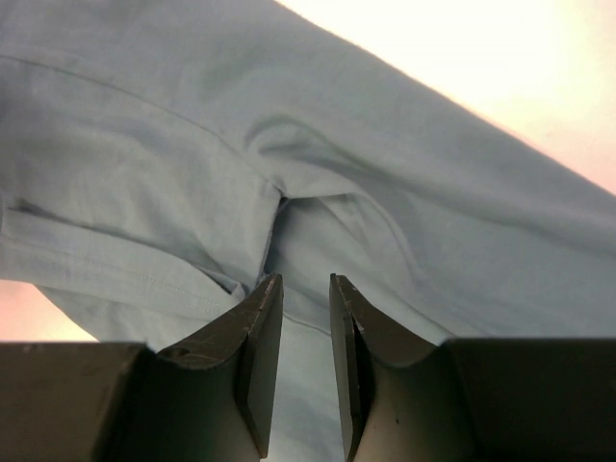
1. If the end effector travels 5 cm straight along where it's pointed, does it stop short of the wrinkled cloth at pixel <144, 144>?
Yes
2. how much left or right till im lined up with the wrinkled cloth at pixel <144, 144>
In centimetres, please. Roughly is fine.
Left: 10 cm
